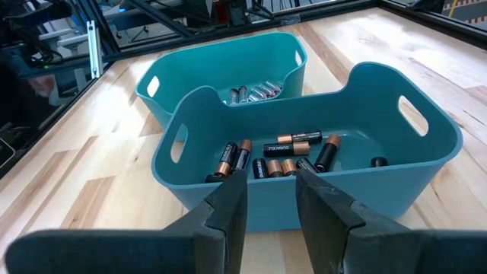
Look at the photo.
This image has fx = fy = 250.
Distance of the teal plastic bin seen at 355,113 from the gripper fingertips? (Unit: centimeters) 19.7
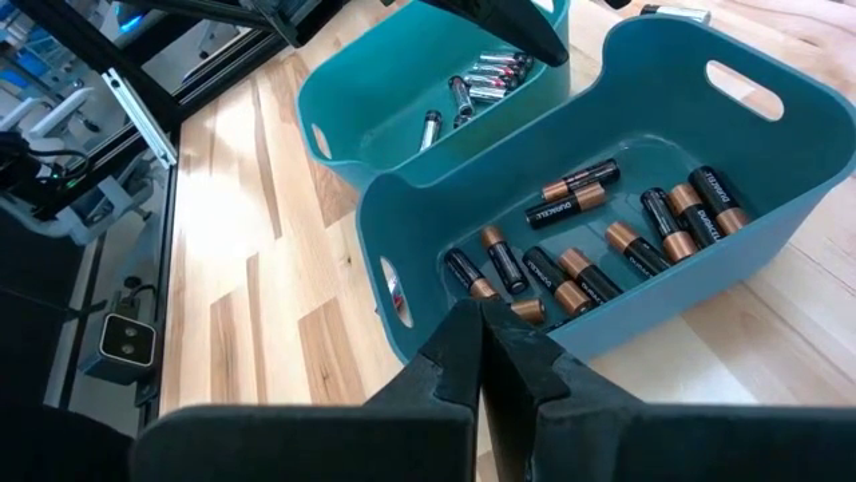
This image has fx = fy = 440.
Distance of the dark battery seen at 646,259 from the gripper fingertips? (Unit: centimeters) 16.1
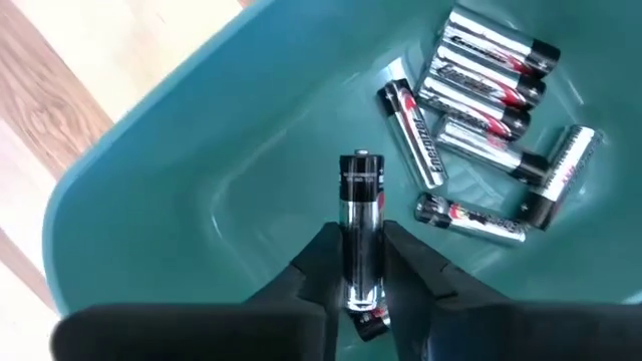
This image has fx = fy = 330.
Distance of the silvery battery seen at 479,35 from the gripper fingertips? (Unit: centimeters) 10.3
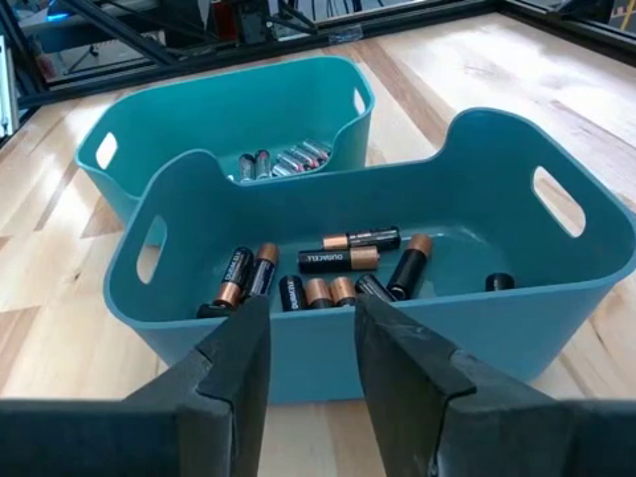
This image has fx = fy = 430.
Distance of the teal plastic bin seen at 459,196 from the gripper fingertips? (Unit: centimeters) 19.7
